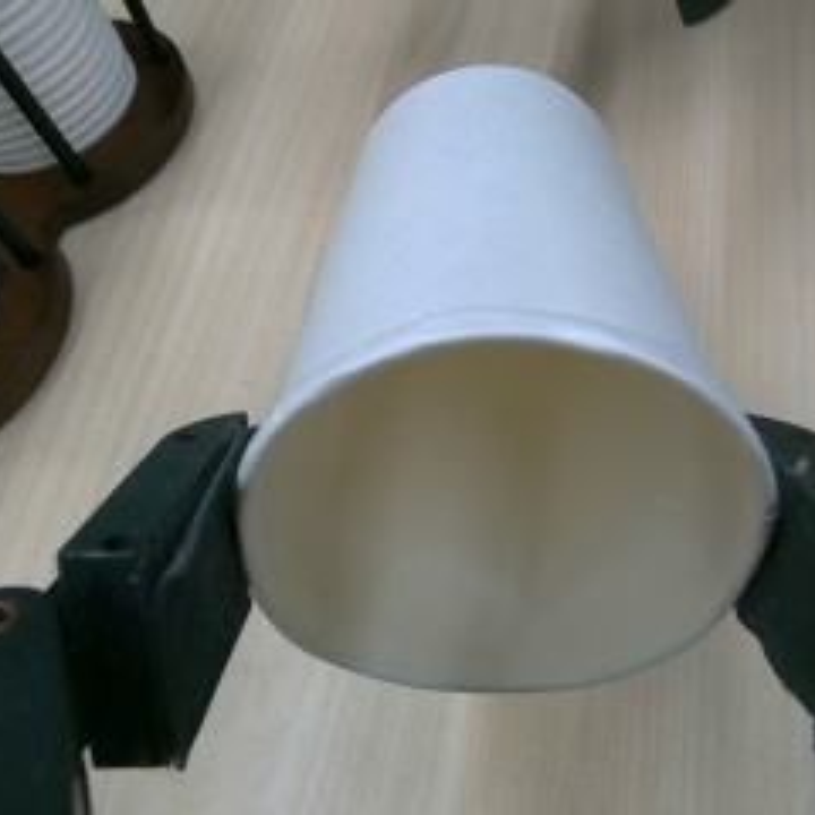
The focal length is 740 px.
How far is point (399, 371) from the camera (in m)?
0.070
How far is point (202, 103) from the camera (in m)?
0.292
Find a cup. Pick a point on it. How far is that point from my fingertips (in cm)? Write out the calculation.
Where the fingertips would meet: at (487, 456), depth ≈ 11.4 cm
Cup: at (507, 480), depth ≈ 7.9 cm
Ahead = object depth - fingertip depth = 7.9 - 11.4 = -3.5 cm
Right of the fingertips ≈ -0.1 cm
Down from the fingertips ≈ 0.0 cm
Total distance = √(ahead² + right² + down²) = √((-3.5)² + (-0.1)² + 0.0²) = 3.5 cm
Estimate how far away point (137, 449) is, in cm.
22.3
